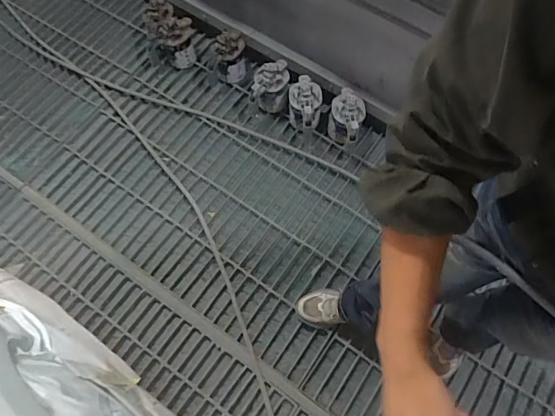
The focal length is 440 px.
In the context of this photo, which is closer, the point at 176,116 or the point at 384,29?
the point at 384,29

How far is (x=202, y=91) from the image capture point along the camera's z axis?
1.681 metres

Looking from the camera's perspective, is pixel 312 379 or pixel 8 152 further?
pixel 8 152

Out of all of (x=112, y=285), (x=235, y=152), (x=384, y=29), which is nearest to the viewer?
(x=384, y=29)

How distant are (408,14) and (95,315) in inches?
48.40

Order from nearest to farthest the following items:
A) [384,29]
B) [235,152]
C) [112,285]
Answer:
[384,29] → [112,285] → [235,152]

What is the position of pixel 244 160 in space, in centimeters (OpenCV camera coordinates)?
(-11.5, -16.6, 156.2)

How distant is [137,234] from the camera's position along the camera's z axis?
4.742 ft

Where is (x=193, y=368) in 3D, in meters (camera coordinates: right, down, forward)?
(-0.245, 0.472, 1.303)

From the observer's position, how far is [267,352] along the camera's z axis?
1.315 metres

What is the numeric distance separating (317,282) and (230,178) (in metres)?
0.465

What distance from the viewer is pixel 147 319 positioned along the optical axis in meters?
1.366

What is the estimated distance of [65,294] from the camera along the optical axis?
4.530ft

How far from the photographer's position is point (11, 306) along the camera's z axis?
44.57 inches

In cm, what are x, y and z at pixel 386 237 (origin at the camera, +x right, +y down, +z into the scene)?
(10.8, 2.9, 43.4)

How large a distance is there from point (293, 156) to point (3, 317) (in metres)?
0.971

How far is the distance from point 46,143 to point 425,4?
1.324 m

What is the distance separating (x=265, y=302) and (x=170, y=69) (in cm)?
96.7

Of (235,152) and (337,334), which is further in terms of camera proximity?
(235,152)

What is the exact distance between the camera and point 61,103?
165.1 centimetres

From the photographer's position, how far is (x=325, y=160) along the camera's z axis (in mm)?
1548

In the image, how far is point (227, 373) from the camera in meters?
1.301

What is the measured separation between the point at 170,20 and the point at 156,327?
105.6 cm
